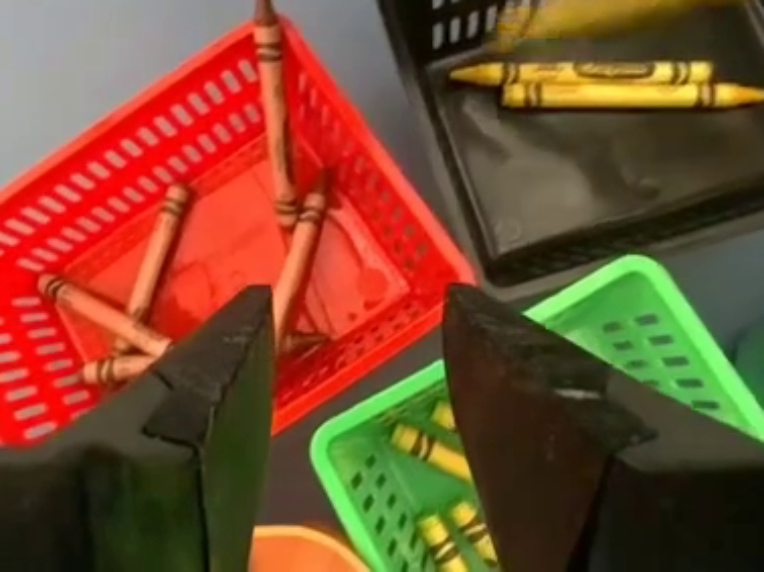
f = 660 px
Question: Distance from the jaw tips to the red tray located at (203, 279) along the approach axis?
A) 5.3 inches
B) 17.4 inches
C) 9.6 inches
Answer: A) 5.3 inches

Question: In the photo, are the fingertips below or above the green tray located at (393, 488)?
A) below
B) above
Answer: B) above

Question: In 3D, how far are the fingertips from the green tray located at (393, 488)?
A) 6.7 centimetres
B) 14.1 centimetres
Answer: B) 14.1 centimetres

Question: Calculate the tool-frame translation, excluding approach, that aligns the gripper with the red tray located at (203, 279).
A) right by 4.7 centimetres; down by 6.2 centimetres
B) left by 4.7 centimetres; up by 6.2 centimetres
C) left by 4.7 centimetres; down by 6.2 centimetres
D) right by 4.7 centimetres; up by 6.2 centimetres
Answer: C) left by 4.7 centimetres; down by 6.2 centimetres

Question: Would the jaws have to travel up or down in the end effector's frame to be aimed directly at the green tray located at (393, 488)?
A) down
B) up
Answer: A) down

